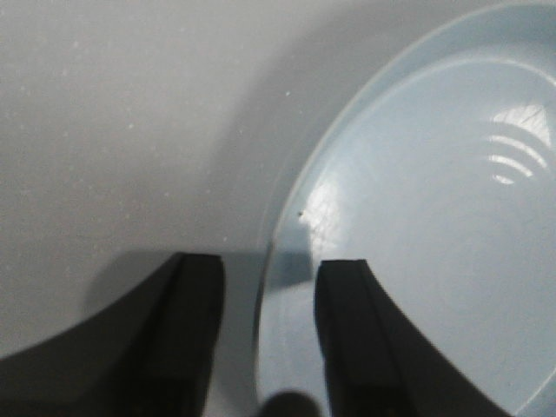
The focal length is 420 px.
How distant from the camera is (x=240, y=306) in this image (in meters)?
0.136

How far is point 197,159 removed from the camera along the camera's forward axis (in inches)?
4.81

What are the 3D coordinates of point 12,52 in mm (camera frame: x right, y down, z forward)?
(-63, -32, 102)

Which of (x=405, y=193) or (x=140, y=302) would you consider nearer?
(x=140, y=302)

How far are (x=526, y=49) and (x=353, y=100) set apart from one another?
2.52 inches

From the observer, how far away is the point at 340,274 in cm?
10.5

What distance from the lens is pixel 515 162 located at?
6.24 inches

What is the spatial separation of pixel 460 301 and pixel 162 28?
5.62 inches

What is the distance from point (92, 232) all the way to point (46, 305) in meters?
0.023

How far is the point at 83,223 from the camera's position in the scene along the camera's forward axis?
0.377ft

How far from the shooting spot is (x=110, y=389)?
66 mm

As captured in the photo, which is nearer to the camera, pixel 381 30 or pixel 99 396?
pixel 99 396

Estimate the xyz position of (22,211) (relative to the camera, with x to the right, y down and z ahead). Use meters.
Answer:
(-0.065, 0.006, 0.109)

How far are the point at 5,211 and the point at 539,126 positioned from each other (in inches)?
6.89

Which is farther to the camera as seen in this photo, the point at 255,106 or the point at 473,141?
the point at 473,141

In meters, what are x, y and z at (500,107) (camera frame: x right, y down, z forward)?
(0.077, -0.029, 0.149)

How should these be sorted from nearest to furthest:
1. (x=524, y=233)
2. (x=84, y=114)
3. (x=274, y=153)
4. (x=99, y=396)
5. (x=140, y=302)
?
(x=99, y=396) < (x=140, y=302) < (x=84, y=114) < (x=274, y=153) < (x=524, y=233)

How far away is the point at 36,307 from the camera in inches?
4.52

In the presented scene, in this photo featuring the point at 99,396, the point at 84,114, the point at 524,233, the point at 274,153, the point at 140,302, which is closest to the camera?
the point at 99,396

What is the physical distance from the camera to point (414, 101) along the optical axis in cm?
13.7

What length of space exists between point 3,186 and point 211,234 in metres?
0.055

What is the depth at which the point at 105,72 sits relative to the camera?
110 millimetres

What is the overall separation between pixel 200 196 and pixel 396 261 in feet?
0.242
